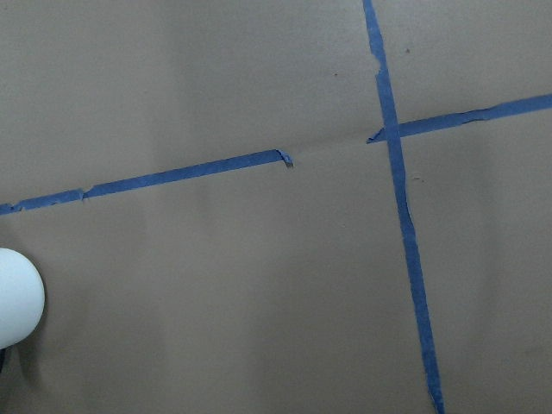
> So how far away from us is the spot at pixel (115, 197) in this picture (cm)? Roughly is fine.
35
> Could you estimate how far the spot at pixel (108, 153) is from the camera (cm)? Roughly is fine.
35
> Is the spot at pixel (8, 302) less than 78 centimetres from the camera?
yes
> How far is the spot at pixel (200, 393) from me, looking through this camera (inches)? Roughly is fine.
13
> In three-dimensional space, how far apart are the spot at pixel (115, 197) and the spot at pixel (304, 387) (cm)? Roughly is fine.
23
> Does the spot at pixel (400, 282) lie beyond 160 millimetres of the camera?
yes
